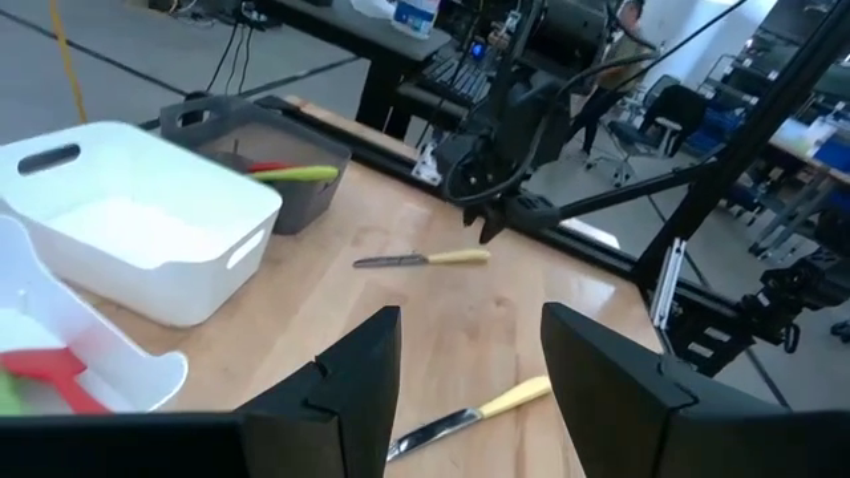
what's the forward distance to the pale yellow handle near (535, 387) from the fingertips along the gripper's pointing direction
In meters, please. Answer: 0.261
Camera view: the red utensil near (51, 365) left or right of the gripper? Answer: left
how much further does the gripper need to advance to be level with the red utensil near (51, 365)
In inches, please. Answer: 4.7
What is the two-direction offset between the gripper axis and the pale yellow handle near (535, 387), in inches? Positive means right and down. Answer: [+3.8, +9.0]
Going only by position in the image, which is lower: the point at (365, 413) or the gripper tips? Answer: the point at (365, 413)
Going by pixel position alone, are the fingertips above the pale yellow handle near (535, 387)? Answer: yes
